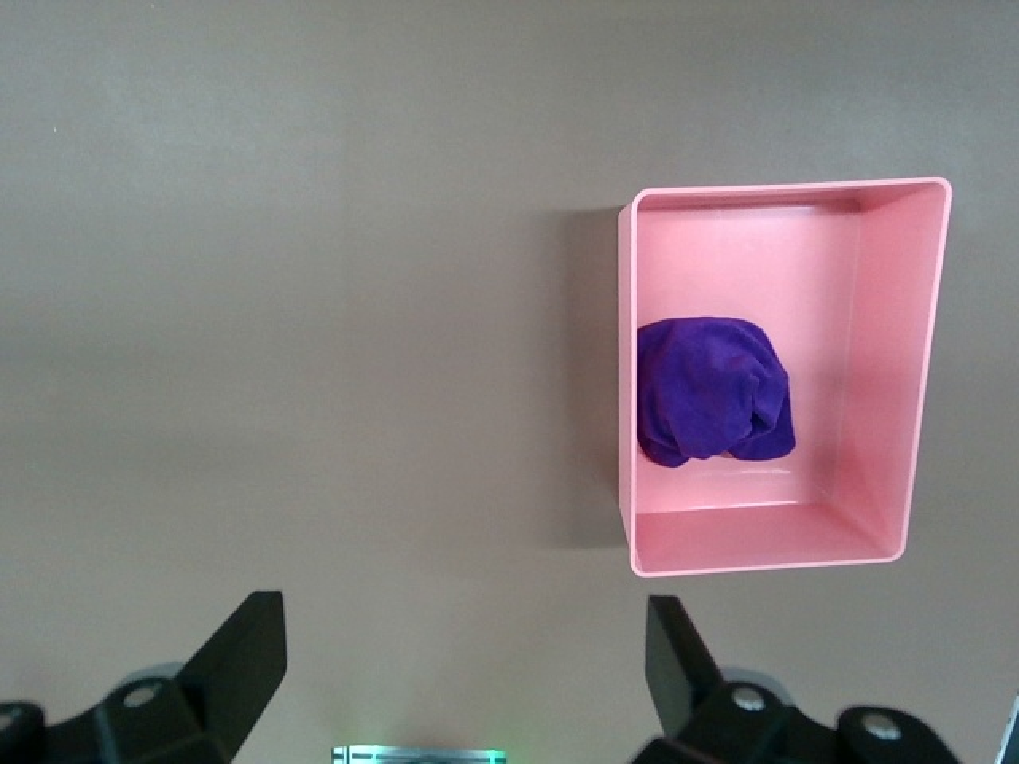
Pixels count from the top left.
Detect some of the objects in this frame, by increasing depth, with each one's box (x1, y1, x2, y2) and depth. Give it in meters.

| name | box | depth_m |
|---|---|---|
| purple cloth | [637, 317, 795, 468] | 0.529 |
| pink plastic bin | [619, 178, 951, 576] | 0.567 |

